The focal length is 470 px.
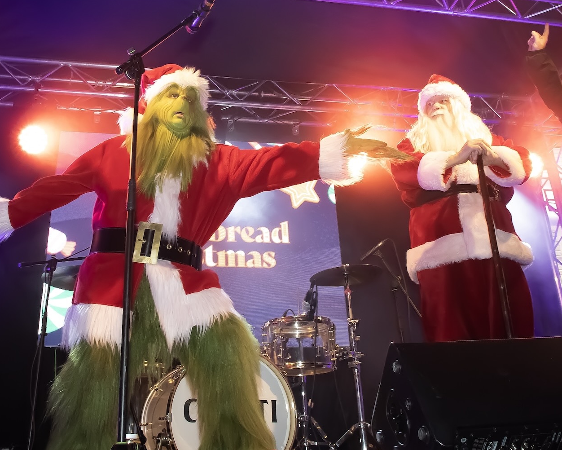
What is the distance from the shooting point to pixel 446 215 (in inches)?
106

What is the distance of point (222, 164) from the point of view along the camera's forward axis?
209 cm

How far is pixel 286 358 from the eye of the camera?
3.27 m

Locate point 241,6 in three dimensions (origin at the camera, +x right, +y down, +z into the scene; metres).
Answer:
(-0.32, -1.78, 3.83)

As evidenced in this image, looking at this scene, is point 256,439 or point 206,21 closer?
point 256,439

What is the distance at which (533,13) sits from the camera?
401cm

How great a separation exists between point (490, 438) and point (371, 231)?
347cm

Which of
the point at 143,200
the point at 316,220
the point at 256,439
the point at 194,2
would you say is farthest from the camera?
the point at 316,220

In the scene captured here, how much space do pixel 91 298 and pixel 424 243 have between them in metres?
1.85

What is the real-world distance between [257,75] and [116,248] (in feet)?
10.4

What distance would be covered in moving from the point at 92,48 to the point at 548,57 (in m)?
3.56

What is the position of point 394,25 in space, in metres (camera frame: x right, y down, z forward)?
(0.99, -1.75, 4.09)

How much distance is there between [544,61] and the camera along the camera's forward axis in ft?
10.0

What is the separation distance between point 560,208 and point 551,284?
804mm

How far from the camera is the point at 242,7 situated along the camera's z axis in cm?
384

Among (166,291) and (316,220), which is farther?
(316,220)

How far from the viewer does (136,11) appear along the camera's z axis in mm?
3776

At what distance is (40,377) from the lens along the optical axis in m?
3.61

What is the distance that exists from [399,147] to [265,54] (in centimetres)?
189

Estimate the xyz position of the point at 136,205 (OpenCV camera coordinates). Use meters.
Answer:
(-0.53, -0.07, 1.73)

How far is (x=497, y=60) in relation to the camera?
449 centimetres

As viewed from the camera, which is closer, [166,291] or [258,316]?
[166,291]

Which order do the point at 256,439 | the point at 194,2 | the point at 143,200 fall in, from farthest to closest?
the point at 194,2, the point at 143,200, the point at 256,439
